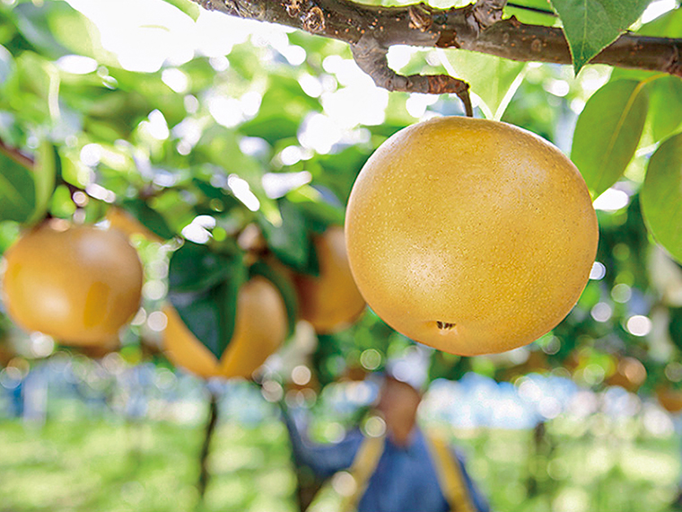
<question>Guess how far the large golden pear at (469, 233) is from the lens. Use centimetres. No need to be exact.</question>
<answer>36</answer>
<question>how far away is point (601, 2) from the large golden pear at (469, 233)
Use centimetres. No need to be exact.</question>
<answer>10</answer>
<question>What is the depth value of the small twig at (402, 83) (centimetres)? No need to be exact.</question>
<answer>38</answer>
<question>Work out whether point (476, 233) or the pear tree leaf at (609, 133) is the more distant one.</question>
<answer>pear tree leaf at (609, 133)</answer>
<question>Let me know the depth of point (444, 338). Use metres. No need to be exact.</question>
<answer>0.39</answer>
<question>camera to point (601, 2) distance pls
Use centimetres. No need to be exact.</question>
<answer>34</answer>
